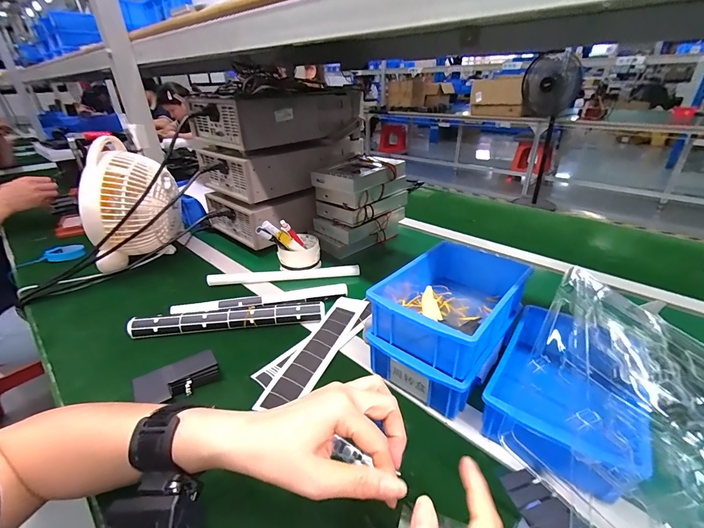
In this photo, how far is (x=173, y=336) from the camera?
1.712 ft

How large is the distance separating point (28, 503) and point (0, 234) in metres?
0.97

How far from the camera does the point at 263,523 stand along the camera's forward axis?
303mm

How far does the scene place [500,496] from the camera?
1.035 ft

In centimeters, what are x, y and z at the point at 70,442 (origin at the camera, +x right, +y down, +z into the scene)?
(-22.4, 14.2, 26.5)

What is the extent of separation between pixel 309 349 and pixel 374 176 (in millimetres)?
402

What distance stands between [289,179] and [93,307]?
443 millimetres

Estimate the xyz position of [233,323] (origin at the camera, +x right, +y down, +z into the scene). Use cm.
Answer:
(-18.5, 9.3, 52.2)

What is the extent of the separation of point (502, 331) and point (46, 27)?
7.173 ft

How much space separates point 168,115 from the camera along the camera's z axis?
7.591 ft

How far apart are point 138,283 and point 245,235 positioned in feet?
0.76

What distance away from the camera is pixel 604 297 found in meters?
0.44

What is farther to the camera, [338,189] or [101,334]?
[338,189]

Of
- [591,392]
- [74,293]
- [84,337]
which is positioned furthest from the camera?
[74,293]

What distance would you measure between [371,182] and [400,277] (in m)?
0.33

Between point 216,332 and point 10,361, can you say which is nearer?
point 216,332

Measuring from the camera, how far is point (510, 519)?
0.30 m

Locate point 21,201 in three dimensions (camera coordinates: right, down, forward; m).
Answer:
(-0.872, -0.165, 0.878)

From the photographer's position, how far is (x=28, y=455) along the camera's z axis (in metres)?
0.26

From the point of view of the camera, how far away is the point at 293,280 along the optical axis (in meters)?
0.66

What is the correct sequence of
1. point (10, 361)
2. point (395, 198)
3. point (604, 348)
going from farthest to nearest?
point (10, 361)
point (395, 198)
point (604, 348)

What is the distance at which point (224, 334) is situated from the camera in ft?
1.73

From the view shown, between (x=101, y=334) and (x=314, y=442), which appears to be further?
(x=101, y=334)
